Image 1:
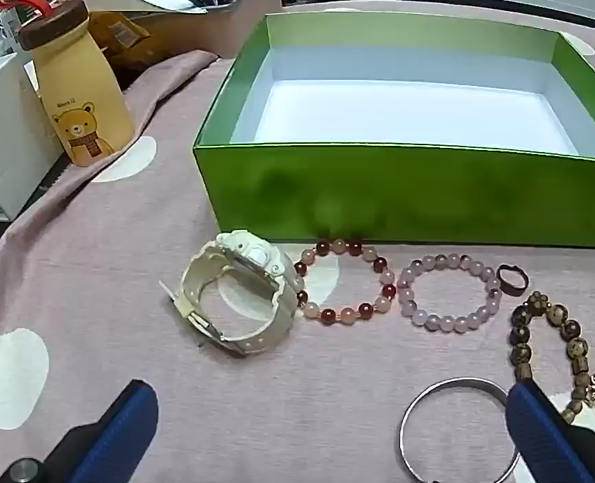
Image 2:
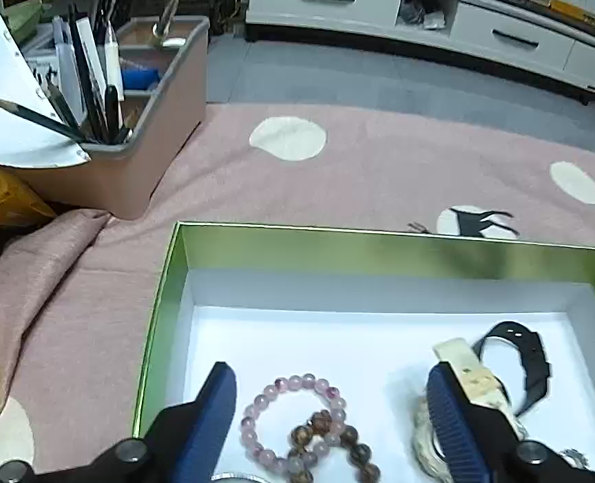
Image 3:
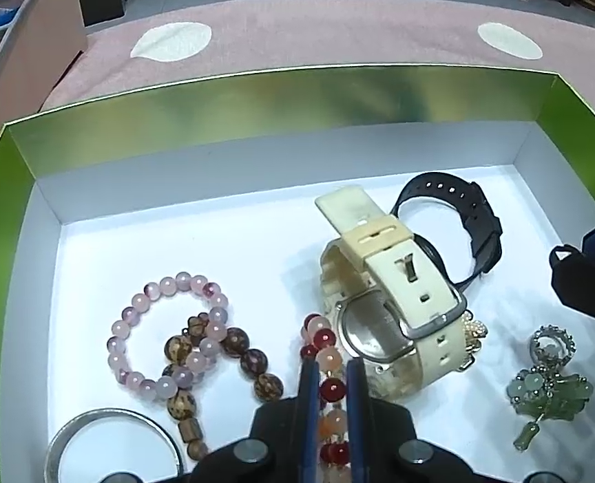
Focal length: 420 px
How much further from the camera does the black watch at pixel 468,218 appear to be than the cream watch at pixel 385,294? 8.0 centimetres behind.
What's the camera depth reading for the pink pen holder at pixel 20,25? Roughly 22.3 centimetres.
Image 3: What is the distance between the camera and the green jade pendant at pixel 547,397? It's about 14.8 centimetres away.
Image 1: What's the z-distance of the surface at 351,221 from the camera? 24.3 centimetres from the camera.
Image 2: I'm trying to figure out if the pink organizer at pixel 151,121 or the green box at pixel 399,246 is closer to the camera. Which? Should be the green box.
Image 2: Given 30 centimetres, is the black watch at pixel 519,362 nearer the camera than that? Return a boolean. true
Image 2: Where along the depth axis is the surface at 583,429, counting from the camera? 21.1 centimetres or so.
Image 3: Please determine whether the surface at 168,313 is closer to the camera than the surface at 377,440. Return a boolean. false
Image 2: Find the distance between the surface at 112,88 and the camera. About 26.7 centimetres from the camera.
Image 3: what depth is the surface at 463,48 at Close to 33.5 centimetres.
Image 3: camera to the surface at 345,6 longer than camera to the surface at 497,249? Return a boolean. true
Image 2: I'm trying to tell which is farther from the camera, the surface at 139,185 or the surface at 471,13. The farther one is the surface at 471,13.
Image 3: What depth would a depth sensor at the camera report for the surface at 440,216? About 21.5 centimetres from the camera.
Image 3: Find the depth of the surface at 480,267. Approximately 17.6 centimetres.
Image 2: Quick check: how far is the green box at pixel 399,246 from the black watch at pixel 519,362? They're about 12.4 centimetres apart.
